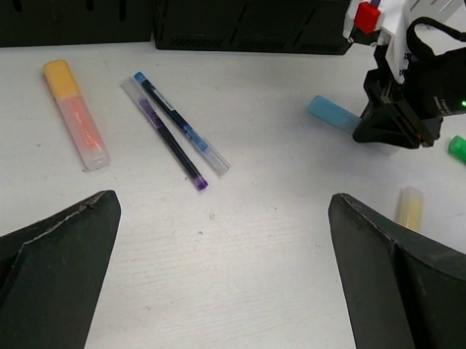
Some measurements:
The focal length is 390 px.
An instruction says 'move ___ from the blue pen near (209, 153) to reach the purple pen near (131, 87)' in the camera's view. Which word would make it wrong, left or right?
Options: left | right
right
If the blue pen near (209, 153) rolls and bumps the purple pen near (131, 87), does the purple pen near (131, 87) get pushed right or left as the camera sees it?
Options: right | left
left
